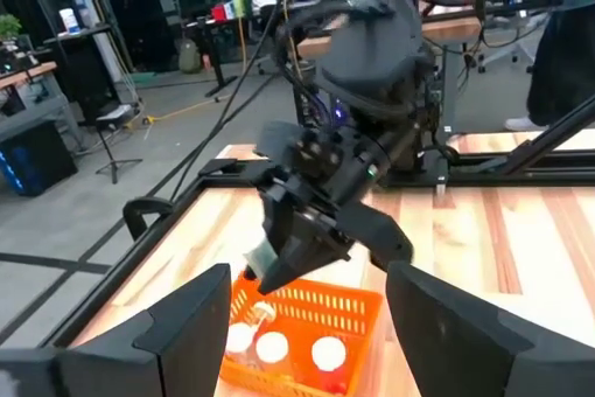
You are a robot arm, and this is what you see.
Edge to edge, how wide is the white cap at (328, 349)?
2.7 cm, roughly.
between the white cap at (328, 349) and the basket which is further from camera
The basket is the more distant one.
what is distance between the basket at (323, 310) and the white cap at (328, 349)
Looks like 8.5 cm.
